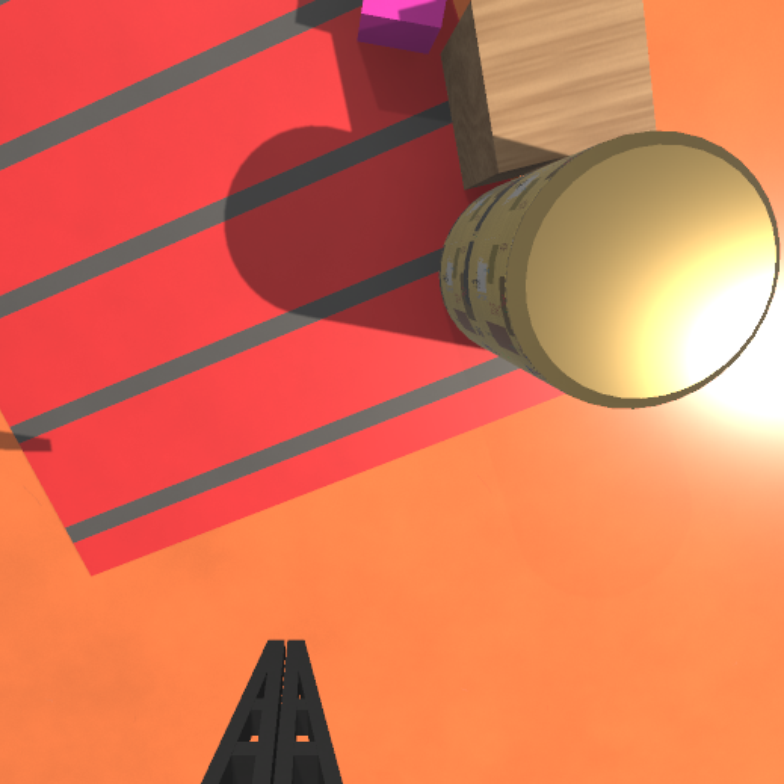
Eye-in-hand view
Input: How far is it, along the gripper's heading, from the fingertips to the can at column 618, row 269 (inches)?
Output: 1.0 inches.
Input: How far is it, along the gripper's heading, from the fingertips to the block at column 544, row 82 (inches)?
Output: 3.3 inches.
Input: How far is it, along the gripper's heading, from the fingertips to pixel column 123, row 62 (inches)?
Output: 5.5 inches.
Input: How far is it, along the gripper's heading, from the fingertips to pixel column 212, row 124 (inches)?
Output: 5.4 inches.
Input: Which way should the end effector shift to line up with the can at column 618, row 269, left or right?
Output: Right.
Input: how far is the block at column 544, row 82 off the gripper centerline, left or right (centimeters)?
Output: Right by 8.3 centimeters.
